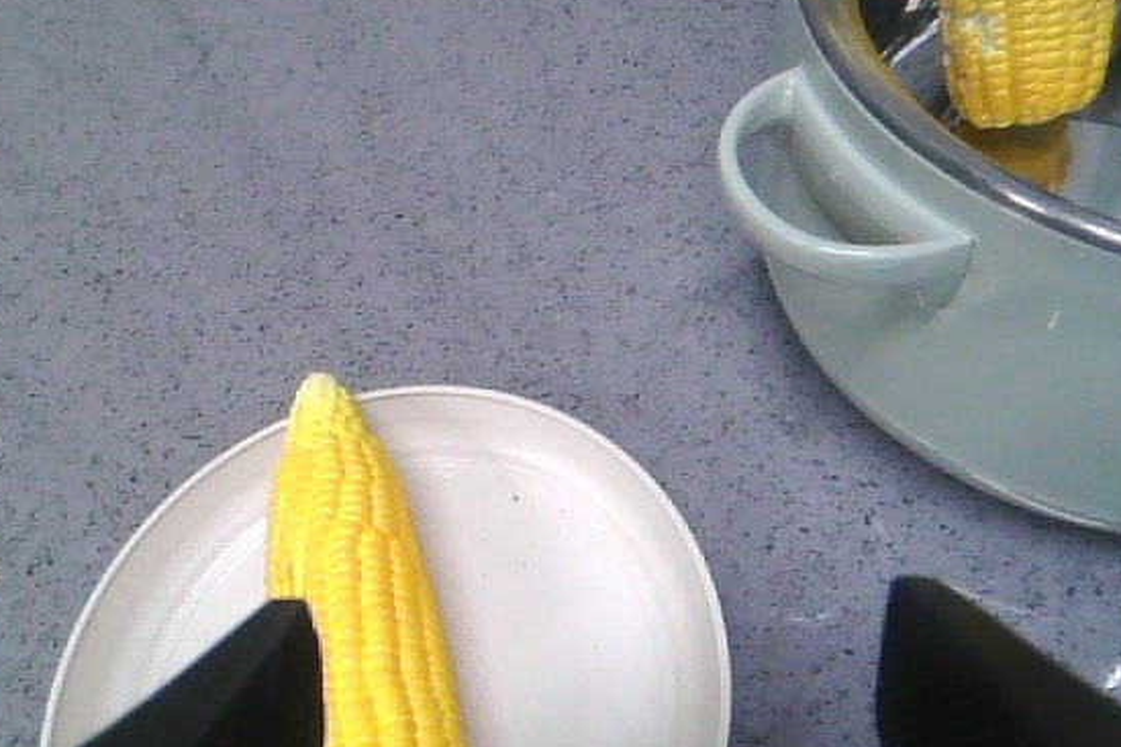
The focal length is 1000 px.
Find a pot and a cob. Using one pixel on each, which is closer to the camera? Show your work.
Pot: pixel (1052, 321), depth ≈ 23.1 cm
Cob: pixel (1024, 15), depth ≈ 30.7 cm
Depths: 23.1 < 30.7
Answer: pot
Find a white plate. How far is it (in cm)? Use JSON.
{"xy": [574, 586], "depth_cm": 31.3}
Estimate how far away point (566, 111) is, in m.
0.424
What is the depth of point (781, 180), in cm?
27.7
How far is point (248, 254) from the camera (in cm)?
40.1
